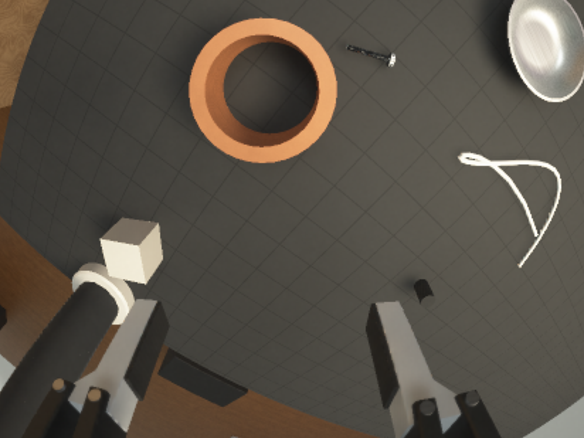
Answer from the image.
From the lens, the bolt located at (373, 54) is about 20.5 centimetres away.
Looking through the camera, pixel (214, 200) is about 27.7 centimetres away.
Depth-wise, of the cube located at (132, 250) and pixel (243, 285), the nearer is the cube located at (132, 250).
